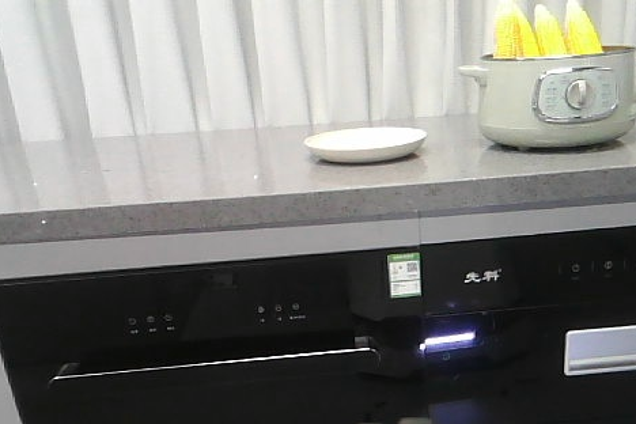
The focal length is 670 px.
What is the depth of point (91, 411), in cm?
97.4
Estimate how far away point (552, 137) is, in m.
1.029
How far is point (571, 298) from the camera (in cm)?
99.8
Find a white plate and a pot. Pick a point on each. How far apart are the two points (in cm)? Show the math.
White plate: at (374, 148), depth ~ 100.0 cm
Pot: at (571, 101), depth ~ 100.4 cm
Gap in the image plane ~ 30.1 cm
Depth gap = 100.4 - 100.0 = 0.4 cm
Total distance = sqrt(gap in the image plane**2 + depth gap**2) = sqrt(30.1**2 + 0.4**2) = 30.1 cm
